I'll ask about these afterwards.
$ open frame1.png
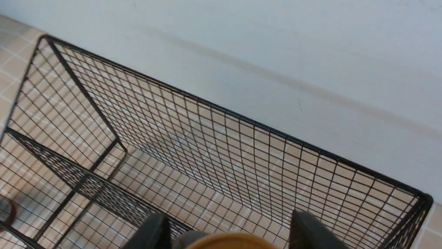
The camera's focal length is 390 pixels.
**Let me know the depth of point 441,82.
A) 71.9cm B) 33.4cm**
B)

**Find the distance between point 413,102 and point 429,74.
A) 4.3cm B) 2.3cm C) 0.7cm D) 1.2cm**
A)

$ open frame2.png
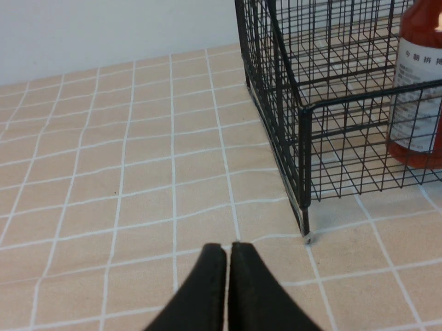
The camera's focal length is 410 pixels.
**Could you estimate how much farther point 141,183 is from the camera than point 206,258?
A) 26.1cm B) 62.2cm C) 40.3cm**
A)

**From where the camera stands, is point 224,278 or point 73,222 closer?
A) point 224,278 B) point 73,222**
A)

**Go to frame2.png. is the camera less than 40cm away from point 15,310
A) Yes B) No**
A)

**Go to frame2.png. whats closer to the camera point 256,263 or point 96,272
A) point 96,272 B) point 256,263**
B)

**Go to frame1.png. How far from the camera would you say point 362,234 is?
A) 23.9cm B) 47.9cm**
B)

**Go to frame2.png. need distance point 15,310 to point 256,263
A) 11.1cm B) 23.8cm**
B)

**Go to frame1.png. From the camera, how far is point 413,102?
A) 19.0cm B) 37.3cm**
B)

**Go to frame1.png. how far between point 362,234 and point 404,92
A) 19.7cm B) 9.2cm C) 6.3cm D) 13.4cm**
A)

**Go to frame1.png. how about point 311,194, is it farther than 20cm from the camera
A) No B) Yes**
B)

